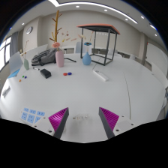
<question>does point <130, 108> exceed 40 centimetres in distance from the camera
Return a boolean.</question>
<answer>False</answer>
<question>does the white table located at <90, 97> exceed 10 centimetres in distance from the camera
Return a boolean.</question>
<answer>True</answer>
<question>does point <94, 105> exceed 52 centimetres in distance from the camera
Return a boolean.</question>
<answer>False</answer>
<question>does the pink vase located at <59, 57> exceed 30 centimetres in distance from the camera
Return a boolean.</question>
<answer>True</answer>
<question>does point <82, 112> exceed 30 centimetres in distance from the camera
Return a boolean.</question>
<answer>False</answer>
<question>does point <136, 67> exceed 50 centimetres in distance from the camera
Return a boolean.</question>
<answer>True</answer>
